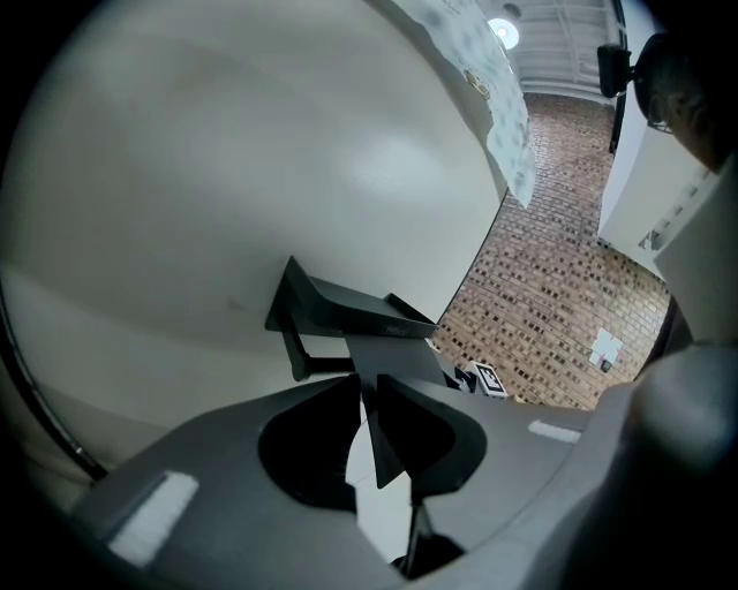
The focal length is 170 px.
Looking at this photo, what's the depth of the point at x=341, y=300, in inches? Format: JSON

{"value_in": 7.5}

In this image, which is closer: the holder at pixel x=340, y=310 or the point at x=216, y=370? Format: JSON

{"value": "holder at pixel x=340, y=310"}

By how much does the camera's distance to the point at x=307, y=326 exceed its distance to the point at x=281, y=284, in inches? Format: JSON

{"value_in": 1.6}

What's the depth of the point at x=261, y=182 in this frame, in inches? Format: JSON

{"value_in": 5.1}

